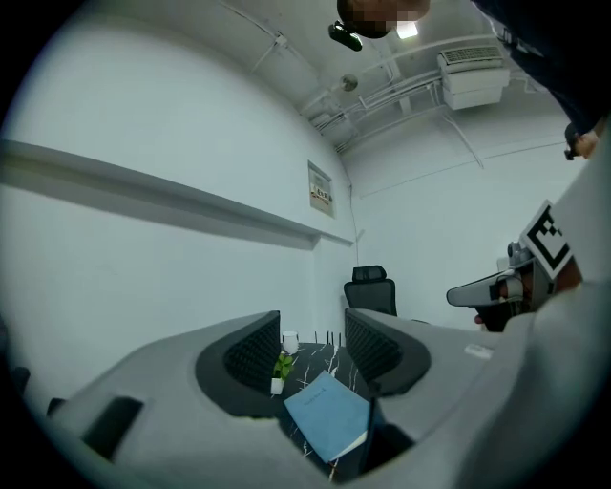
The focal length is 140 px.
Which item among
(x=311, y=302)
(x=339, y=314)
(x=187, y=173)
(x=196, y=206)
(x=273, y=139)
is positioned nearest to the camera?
(x=187, y=173)

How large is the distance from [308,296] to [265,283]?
1.479 feet

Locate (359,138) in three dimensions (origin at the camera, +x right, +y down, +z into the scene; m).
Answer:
(0.762, -1.561, 1.820)

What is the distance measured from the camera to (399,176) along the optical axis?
1544 millimetres

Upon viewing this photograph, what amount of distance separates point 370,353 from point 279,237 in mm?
1052

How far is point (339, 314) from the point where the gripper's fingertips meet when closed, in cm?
141.8

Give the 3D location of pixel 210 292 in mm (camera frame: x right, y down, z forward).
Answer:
(-508, 259, 640)

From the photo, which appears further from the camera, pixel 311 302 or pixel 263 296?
pixel 311 302

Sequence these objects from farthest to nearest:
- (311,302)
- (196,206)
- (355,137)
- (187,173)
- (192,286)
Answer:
(355,137), (311,302), (196,206), (192,286), (187,173)

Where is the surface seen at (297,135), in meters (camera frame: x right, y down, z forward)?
(-0.115, -1.108, 1.275)

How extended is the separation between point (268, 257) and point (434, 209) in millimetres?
1754

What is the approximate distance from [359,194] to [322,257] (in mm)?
1159

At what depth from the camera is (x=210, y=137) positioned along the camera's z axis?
59.7 cm

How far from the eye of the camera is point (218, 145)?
63.3 cm

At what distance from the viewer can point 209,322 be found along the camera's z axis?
23.52 inches

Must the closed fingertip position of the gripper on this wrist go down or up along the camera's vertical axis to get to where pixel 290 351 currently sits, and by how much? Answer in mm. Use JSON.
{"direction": "down", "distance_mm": 437}

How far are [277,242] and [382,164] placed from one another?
175.2 cm

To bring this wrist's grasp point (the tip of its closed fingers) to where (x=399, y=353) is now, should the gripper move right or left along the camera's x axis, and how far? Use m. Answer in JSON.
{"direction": "right", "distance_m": 0.030}

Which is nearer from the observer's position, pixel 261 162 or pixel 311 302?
pixel 261 162

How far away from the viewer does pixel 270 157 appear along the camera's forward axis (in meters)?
0.939

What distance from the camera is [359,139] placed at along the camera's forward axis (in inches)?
72.47

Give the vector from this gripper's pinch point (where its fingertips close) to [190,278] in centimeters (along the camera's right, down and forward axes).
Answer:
(-58.6, 12.1, 47.0)

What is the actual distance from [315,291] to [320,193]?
98.1 cm

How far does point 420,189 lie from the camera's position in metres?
1.378

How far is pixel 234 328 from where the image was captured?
66mm

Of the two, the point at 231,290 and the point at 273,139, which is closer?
the point at 231,290

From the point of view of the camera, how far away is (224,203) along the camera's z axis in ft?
2.299
